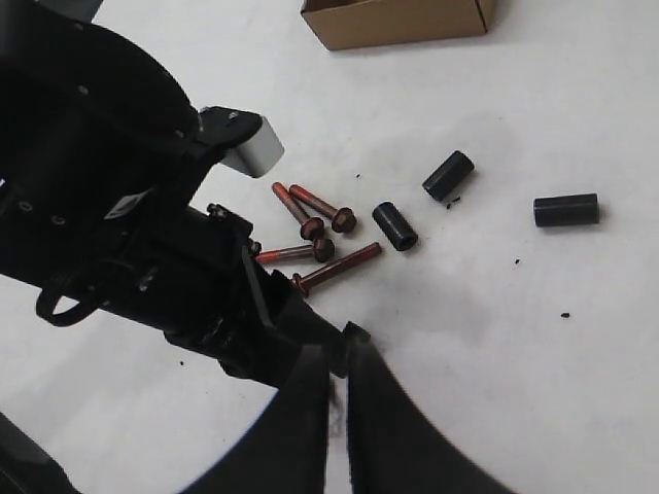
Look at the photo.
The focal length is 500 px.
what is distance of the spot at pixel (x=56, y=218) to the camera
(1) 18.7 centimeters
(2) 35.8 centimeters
1
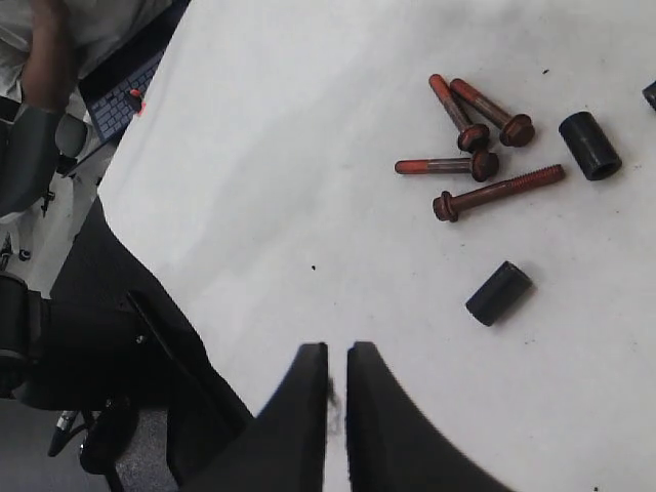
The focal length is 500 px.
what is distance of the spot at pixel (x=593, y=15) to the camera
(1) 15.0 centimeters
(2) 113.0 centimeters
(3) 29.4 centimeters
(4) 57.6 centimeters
3
